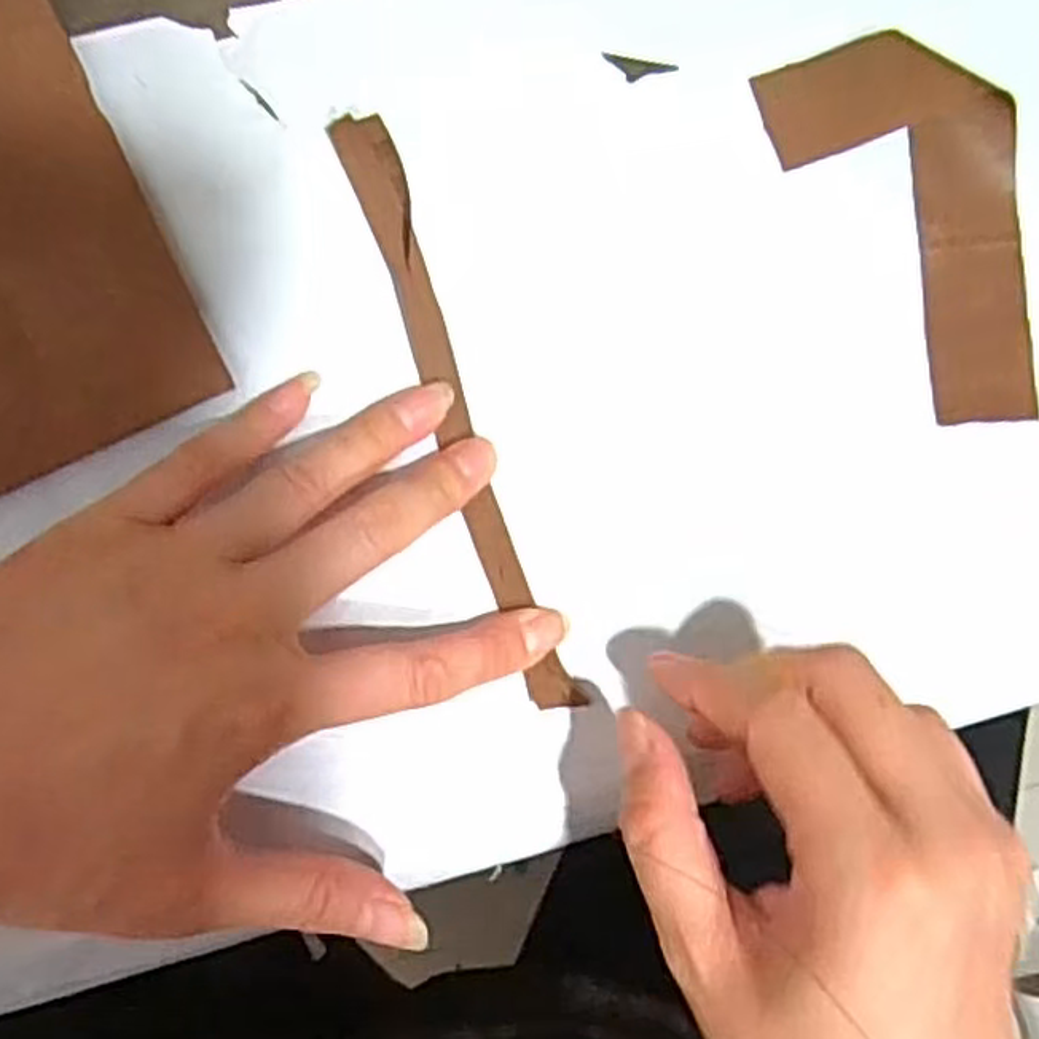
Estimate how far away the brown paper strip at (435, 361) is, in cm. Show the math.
Edges: (353, 118), (562, 708)
Actual size ≈ 17.9 cm
Size in pixels = √((562 - 353)² + (708 - 118)²) = 626 px
Focal length ≈ 1030 px
Depth = focal length · actual size / size in pixels = 1030 · 17.9 / 626 = 29.5 cm
